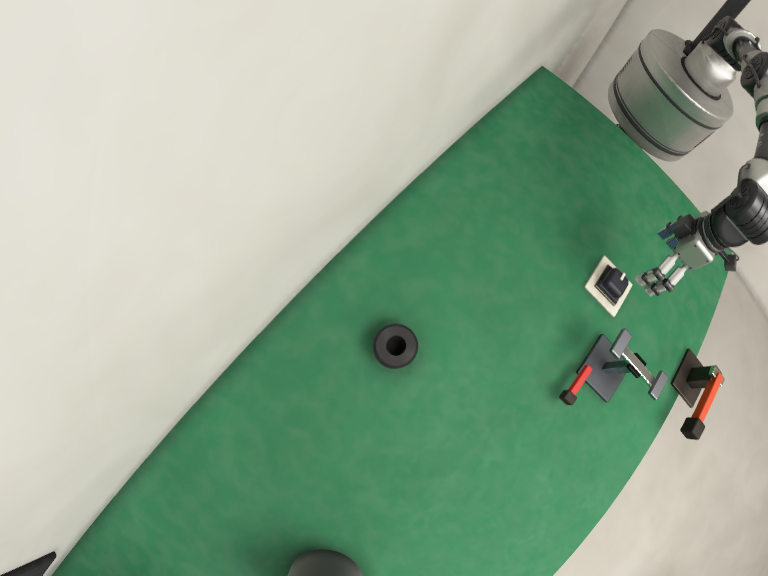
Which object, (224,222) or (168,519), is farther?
(168,519)

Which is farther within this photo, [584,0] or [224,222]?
[584,0]

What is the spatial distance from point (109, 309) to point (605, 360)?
0.860m

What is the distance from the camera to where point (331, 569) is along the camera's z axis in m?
0.537

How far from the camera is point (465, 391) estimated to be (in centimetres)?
70.1

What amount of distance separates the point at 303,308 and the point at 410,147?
364 mm

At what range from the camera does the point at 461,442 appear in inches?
26.68

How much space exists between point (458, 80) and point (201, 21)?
49.0cm

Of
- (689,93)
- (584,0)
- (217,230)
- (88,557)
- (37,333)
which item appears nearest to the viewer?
(37,333)

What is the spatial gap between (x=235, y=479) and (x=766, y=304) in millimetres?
3102

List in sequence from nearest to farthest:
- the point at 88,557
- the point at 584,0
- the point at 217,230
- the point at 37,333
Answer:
1. the point at 37,333
2. the point at 217,230
3. the point at 88,557
4. the point at 584,0

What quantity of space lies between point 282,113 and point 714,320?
2.503 meters

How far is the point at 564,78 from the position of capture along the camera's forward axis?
142.0 cm

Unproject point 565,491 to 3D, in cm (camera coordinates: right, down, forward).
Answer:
(38.4, 43.1, 65.6)

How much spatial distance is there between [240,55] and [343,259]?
0.545 m

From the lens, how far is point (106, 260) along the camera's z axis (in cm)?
24.6

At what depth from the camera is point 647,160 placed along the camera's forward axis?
860 mm

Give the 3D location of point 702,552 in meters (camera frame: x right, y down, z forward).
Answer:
(1.967, 1.634, 1.316)

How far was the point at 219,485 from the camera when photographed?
0.634 m

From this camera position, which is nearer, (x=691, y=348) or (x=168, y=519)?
(x=168, y=519)

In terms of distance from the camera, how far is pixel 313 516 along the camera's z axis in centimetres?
63.1

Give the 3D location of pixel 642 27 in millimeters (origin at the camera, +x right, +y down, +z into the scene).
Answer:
(1278, -1288, 1240)

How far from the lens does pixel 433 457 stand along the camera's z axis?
26.34 inches
